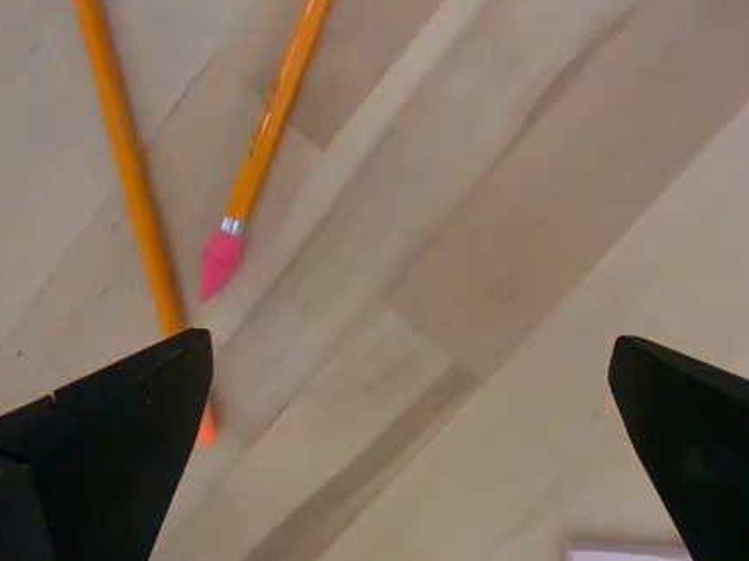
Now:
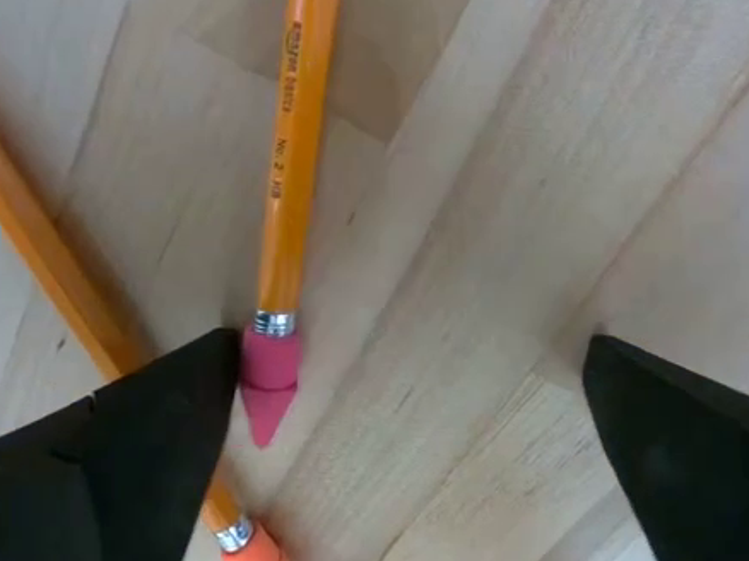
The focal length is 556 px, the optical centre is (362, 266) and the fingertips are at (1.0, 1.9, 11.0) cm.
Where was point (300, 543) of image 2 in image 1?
[223, 397]
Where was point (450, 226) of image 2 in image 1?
[343, 205]
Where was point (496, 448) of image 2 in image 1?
[352, 351]
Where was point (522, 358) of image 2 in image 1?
[376, 289]
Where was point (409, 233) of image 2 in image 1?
[321, 204]
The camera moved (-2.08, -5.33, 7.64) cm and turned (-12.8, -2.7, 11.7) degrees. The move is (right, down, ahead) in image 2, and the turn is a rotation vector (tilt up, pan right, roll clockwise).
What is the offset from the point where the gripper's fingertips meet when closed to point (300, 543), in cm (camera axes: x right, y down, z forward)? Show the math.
Match in image 1: (223, 397)
Lens distortion: small
Corrected for the turn = (223, 397) rotated by (12.8, 2.7, -11.7) degrees = (270, 292)
Disparity in y = 292 - 543 = -251 px
Pixels from centre = 292 - 266 = 26 px
Depth = (focal length × move down - pixels from centre × move ahead) / disparity = (556 × (-5.33) - 26 × 7.64) / (-251) = (-2963.48 - 198.64) / (-251) = -3162.12 / (-251) = 12.6 cm
Right of the camera = (x - centre x) × depth / focal length = (300 - 362) × 12.6 / 556 = -1.4 cm
Down from the camera = (y - centre y) × depth / focal length = (543 - 266) × 12.6 / 556 = 6.3 cm
Offset = (right, down, depth) - fingertips = (-1.4, 6.3, 12.6) - (1.0, 1.9, 11.0) = (-2.4, 4.4, 1.6) cm
If I closed now, would that point be between the fingertips? no
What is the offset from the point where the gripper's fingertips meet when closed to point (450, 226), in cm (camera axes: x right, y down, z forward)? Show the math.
Match in image 1: (343, 205)
Lens distortion: small
Corrected for the turn = (343, 205) rotated by (12.8, 2.7, -11.7) degrees = (343, 78)
Disparity in y = 78 - 226 = -148 px
Pixels from centre = 78 - 266 = -188 px
Depth = (focal length × move down - pixels from centre × move ahead) / disparity = (556 × (-5.33) - (-188) × 7.64) / (-148) = (-2963.48 - (-1436.32)) / (-148) = -1527.16 / (-148) = 10.3 cm
Right of the camera = (x - centre x) × depth / focal length = (450 - 362) × 10.3 / 556 = 1.6 cm
Down from the camera = (y - centre y) × depth / focal length = (226 - 266) × 10.3 / 556 = -0.7 cm
Offset = (right, down, depth) - fingertips = (1.6, -0.7, 10.3) - (1.0, 1.9, 11.0) = (0.6, -2.6, -0.7) cm
If I closed now, would that point be between the fingertips? no
